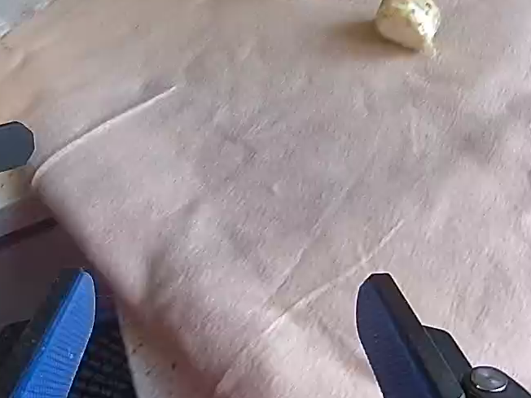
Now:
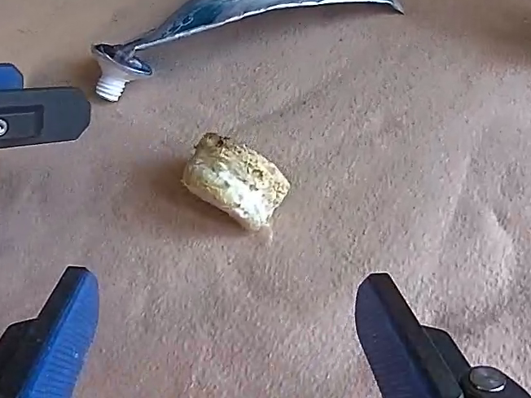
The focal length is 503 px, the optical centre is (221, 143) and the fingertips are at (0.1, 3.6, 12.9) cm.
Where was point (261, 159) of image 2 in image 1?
out of view
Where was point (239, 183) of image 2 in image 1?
[420, 10]
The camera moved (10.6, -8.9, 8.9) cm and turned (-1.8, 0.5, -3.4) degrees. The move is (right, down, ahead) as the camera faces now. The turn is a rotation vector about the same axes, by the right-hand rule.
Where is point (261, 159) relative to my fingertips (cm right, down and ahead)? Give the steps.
In image 1: out of view, so can't triangulate
Depth ≈ 17.3 cm
Right of the camera = (x - centre x) × depth / focal length = (261 - 221) × 17.3 / 503 = 1.4 cm
Down from the camera = (y - centre y) × depth / focal length = (159 - 143) × 17.3 / 503 = 0.6 cm
From the fingertips = (right, down, depth) - fingertips = (1.4, 0.6, 17.3) - (0.1, 3.6, 12.9) = (1.3, -3.0, 4.4) cm
If I closed now, would that point be between the fingertips? no
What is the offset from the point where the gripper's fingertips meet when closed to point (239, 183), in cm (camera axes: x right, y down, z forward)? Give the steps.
In image 1: (420, 10)
Lens distortion: too large to triangulate
Depth ≈ 16.8 cm
Right of the camera = (x - centre x) × depth / focal length = (239 - 221) × 16.8 / 503 = 0.6 cm
Down from the camera = (y - centre y) × depth / focal length = (183 - 143) × 16.8 / 503 = 1.3 cm
From the fingertips = (right, down, depth) - fingertips = (0.6, 1.3, 16.8) - (0.1, 3.6, 12.9) = (0.5, -2.3, 3.9) cm
If I closed now, would that point be between the fingertips? no
